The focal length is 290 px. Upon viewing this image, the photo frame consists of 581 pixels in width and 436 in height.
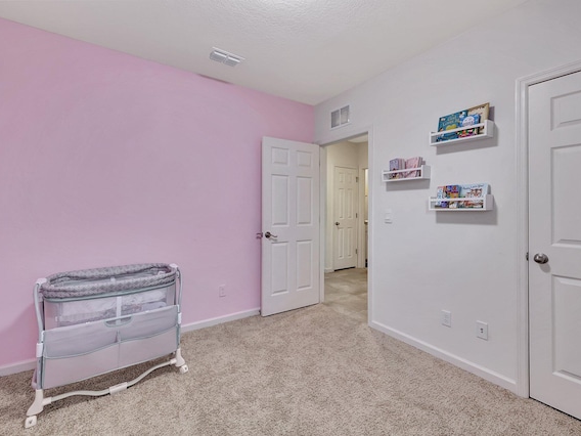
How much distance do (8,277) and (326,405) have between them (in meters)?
2.39

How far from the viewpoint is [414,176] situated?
2416 millimetres

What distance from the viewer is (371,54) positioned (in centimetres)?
248

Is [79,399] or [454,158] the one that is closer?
[79,399]

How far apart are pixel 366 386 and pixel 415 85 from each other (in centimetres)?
241

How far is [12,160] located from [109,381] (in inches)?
68.0

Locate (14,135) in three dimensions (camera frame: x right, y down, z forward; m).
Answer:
(-1.99, -0.59, 2.09)

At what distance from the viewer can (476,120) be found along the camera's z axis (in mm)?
2009

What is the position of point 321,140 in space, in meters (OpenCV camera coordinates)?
(0.39, -0.96, 3.59)

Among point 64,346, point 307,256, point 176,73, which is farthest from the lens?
point 307,256

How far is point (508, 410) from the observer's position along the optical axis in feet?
5.65

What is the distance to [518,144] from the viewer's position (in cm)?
186

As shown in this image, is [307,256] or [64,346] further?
[307,256]

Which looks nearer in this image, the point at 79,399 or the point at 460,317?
the point at 79,399

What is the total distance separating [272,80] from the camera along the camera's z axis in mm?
2988

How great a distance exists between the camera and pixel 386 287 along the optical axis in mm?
2808

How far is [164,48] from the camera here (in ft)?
7.91

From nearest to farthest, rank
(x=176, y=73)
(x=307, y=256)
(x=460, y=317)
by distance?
(x=460, y=317) < (x=176, y=73) < (x=307, y=256)

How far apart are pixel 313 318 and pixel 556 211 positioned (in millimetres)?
2275

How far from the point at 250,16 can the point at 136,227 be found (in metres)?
1.91

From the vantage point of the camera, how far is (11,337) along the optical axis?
2114 mm

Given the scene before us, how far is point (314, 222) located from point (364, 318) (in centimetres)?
124

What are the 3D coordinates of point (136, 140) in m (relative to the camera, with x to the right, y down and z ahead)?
(-1.36, -0.68, 2.55)
